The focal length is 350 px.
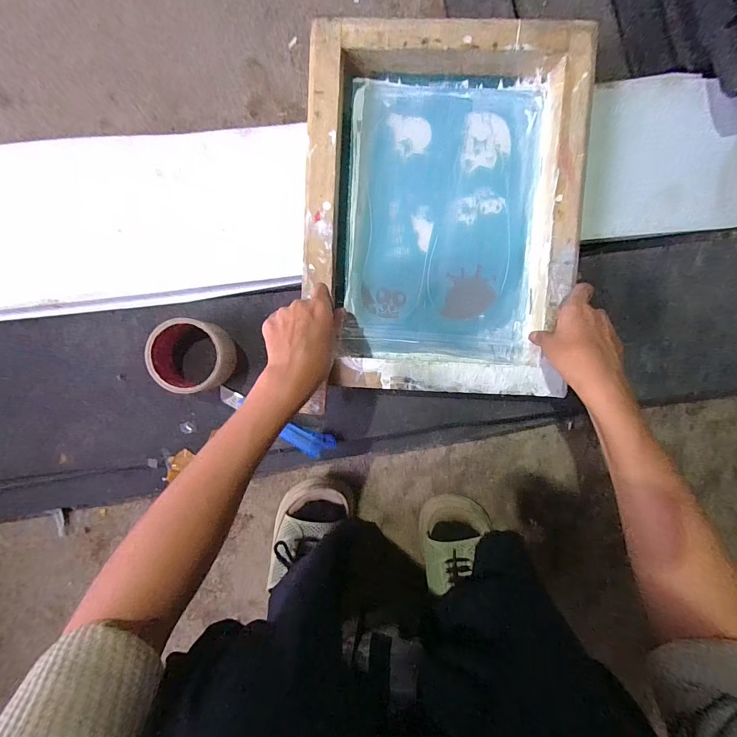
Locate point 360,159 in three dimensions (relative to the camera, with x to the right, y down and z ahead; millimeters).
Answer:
(-9, -261, 437)

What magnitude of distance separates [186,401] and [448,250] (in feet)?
1.254

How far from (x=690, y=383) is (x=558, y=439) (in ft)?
0.567

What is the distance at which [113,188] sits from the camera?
44.1 centimetres

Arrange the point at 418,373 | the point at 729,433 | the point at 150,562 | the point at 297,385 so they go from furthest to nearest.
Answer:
1. the point at 729,433
2. the point at 418,373
3. the point at 297,385
4. the point at 150,562

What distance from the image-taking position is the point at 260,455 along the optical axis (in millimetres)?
282

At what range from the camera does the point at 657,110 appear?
41.9cm

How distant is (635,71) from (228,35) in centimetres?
55.1

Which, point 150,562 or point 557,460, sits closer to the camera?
point 150,562

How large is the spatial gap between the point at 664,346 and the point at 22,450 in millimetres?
833

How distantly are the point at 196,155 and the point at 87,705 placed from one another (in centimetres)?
51.0

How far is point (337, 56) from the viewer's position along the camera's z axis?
0.395m

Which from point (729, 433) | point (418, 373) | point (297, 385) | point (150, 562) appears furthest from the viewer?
point (729, 433)

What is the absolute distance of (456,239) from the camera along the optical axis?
0.434 meters

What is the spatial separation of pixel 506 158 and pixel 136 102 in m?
0.508

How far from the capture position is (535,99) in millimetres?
418

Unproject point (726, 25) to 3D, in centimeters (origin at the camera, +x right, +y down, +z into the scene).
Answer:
(38.3, -36.6, 36.6)

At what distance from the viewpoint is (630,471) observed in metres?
0.264

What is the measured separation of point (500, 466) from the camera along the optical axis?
1.683 ft

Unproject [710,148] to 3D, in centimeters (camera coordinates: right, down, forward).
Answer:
(42.5, -27.3, 42.5)

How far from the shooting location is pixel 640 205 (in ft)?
1.398

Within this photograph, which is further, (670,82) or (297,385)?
(670,82)

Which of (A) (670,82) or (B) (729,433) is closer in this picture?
(A) (670,82)
